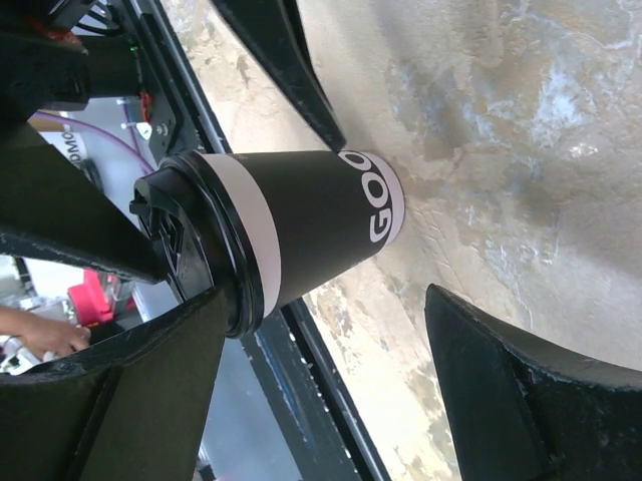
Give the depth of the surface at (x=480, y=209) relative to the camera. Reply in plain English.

In camera coordinates, the surface at (x=480, y=209) has a depth of 19.2 cm.

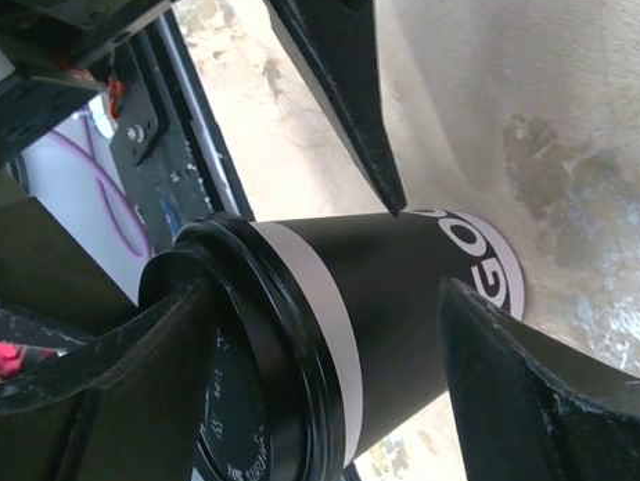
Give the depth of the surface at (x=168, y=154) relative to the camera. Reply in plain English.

In camera coordinates, the surface at (x=168, y=154) has a depth of 41.3 cm.

